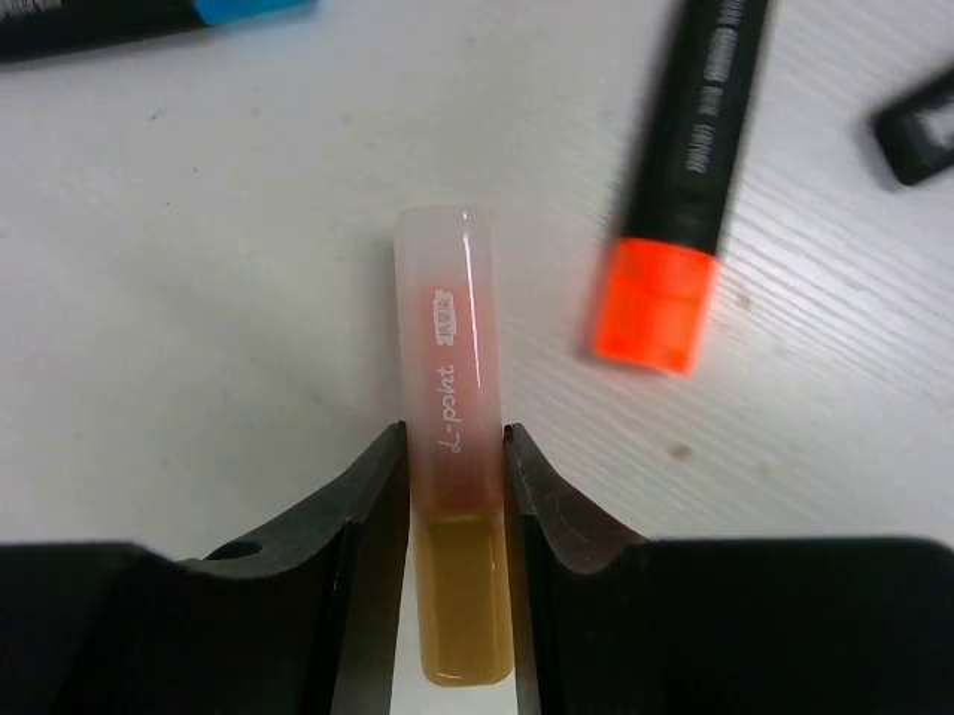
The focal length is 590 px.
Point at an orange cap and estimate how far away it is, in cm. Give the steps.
Position in the image: (658, 297)
Opposite edges: (642, 363), (669, 244)
Size in pixels = √((669 − 642)² + (363 − 244)²) = 122 px
Real size ≈ 3.2 cm
Distance from the camera = focal length × real size / size in pixels = 590 × 3.2 / 122 = 15.5 cm
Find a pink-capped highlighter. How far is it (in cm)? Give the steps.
Position in the image: (441, 245)
Opposite edges: (441, 207), (468, 684)
Size in pixels = √((468 − 441)² + (684 − 207)²) = 478 px
Real size ≈ 11.5 cm
Distance from the camera = focal length × real size / size in pixels = 590 × 11.5 / 478 = 14.2 cm
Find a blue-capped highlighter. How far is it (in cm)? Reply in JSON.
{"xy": [38, 29], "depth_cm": 15.1}
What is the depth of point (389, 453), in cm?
12.0
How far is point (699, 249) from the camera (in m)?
0.151
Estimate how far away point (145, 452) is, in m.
0.172
